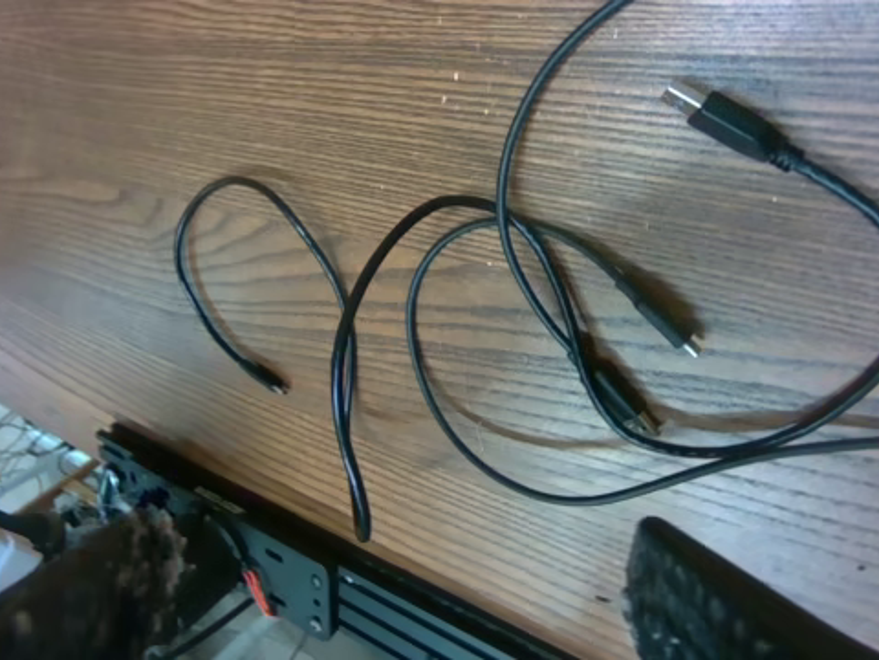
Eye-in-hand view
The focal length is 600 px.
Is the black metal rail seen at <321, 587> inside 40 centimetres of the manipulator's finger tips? yes
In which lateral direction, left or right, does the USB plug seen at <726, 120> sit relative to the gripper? Right.
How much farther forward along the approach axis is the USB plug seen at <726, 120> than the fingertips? The USB plug seen at <726, 120> is 13.1 centimetres ahead.
